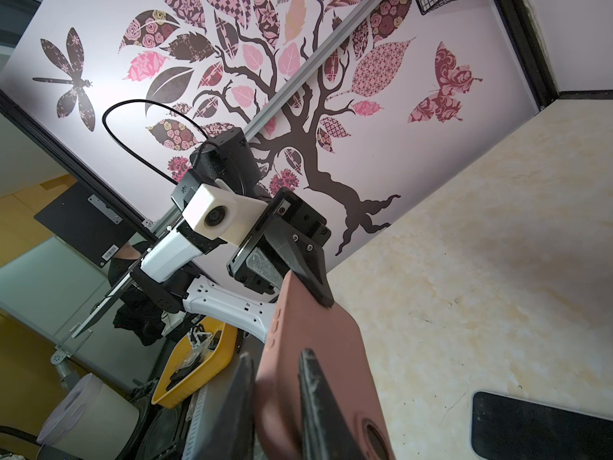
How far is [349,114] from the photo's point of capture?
2.253 ft

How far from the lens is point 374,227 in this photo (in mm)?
832

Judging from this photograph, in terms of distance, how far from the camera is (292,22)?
584 millimetres

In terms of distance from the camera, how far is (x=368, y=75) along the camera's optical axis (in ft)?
2.15

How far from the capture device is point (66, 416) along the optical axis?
99.3 cm

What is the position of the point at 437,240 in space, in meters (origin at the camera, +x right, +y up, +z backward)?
(0.285, -0.020, -0.611)

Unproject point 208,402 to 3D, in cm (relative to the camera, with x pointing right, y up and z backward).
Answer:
(-28.4, -46.3, -73.2)

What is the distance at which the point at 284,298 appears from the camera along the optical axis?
0.15 meters

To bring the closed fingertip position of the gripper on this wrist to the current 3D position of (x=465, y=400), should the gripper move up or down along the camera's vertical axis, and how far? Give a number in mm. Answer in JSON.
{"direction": "down", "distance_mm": 171}

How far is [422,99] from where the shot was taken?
695 millimetres

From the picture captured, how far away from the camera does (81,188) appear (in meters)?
0.74

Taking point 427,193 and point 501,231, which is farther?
point 427,193

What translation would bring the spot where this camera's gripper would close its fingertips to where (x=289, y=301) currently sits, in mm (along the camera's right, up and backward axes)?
(1, 8, -55)

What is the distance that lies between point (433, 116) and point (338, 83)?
27.1 centimetres

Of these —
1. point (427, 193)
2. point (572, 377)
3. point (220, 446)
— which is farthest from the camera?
point (427, 193)

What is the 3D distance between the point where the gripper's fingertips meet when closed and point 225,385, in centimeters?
77.4

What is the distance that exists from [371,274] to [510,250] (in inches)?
10.73

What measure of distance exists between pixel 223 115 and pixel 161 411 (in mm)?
1133

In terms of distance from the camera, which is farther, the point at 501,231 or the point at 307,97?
the point at 307,97

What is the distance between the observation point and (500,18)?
638 mm

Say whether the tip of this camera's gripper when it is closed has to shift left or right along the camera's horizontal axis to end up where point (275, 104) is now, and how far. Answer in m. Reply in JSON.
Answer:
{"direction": "left", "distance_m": 0.067}

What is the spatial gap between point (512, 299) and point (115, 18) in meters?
0.94

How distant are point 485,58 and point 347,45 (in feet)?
1.14

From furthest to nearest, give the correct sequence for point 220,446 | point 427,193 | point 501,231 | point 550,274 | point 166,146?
point 427,193 > point 166,146 > point 501,231 > point 550,274 > point 220,446

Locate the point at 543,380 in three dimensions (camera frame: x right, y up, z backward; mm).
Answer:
(286, -171, -360)

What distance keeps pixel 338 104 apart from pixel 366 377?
2.110ft

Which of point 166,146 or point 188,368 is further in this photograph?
point 188,368
